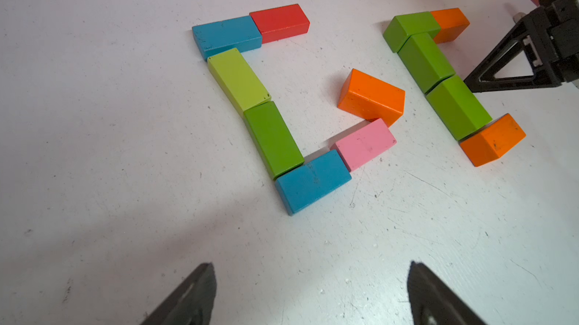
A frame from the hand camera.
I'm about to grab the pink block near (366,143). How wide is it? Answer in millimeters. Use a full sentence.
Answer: The true width of the pink block near (366,143) is 29 mm.
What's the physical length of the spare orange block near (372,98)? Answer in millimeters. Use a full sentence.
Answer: The maximum extent of the spare orange block near (372,98) is roughly 64 mm.
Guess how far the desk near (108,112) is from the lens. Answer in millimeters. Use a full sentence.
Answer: Seen from the camera, the desk lies at a depth of 196 mm.
